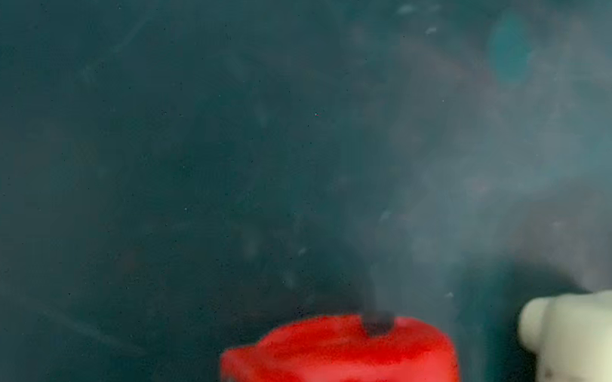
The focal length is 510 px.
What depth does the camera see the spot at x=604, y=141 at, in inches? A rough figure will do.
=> About 5in.
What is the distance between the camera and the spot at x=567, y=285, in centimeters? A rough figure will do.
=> About 12cm.
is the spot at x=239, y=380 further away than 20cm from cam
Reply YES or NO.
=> NO.
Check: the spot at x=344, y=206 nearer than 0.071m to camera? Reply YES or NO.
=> NO.
